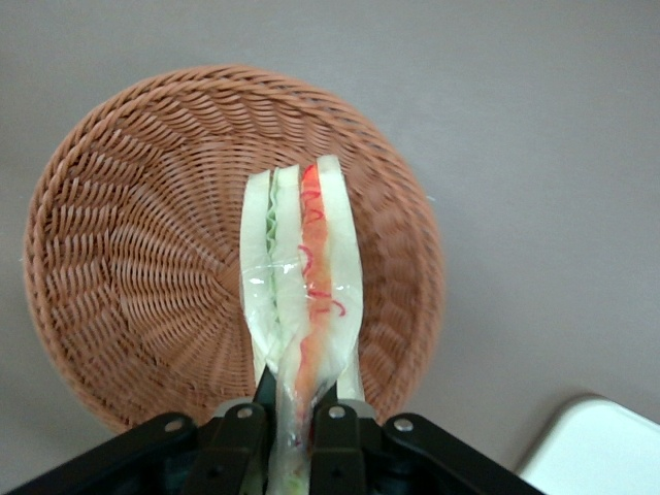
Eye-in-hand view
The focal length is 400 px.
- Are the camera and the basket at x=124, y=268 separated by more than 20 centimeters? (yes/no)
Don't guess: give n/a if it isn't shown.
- yes
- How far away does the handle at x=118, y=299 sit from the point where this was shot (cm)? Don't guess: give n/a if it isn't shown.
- n/a
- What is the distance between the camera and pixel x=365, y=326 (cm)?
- 32.4 centimeters
